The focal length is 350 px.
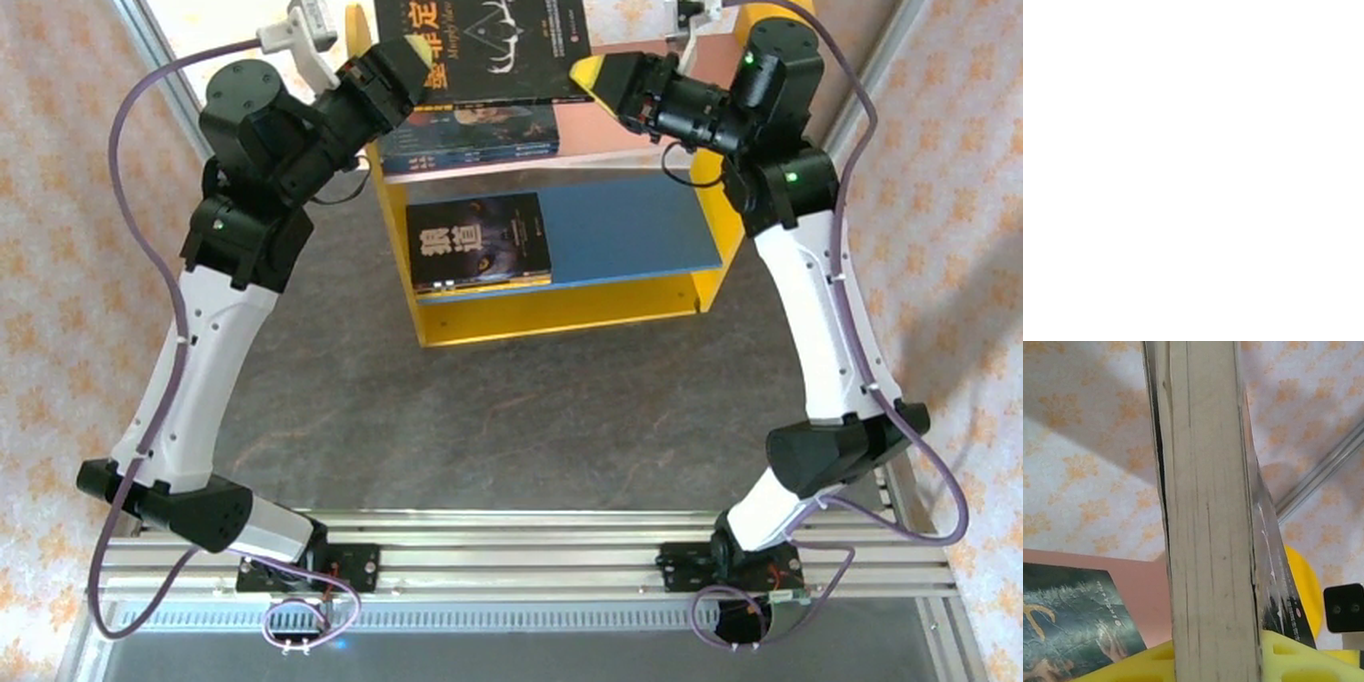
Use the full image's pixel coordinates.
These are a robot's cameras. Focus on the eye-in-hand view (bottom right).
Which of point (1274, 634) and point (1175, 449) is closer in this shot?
point (1175, 449)

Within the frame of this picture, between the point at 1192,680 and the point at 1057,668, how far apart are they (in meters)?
0.181

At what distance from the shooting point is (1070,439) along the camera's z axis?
1.631ft

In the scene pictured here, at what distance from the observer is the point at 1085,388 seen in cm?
45.9

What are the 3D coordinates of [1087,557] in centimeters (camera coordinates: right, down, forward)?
(-10.8, 4.8, 37.1)

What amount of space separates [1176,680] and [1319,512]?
0.820 m

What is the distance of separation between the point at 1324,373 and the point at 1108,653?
600 millimetres

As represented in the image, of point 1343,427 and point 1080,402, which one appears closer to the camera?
point 1080,402

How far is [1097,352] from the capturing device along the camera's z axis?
0.435 meters

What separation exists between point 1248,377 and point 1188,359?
0.535m

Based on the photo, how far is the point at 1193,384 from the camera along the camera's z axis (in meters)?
0.064

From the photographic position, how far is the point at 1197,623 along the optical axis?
58 mm

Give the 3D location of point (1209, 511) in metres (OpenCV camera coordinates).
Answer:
(0.003, 0.000, 0.060)

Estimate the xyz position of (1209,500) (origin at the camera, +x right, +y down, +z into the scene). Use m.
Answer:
(0.003, -0.002, 0.061)

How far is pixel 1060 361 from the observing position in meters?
0.424

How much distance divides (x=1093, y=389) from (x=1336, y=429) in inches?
21.21

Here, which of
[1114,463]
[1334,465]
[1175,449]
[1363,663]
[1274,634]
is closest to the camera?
[1175,449]

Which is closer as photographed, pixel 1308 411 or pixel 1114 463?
pixel 1114 463

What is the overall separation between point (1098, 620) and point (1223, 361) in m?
0.233

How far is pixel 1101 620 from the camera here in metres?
0.261

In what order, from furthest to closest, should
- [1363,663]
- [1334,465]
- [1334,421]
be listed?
[1334,465]
[1334,421]
[1363,663]

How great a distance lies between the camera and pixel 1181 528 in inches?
2.40

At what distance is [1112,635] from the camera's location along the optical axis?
0.257 metres
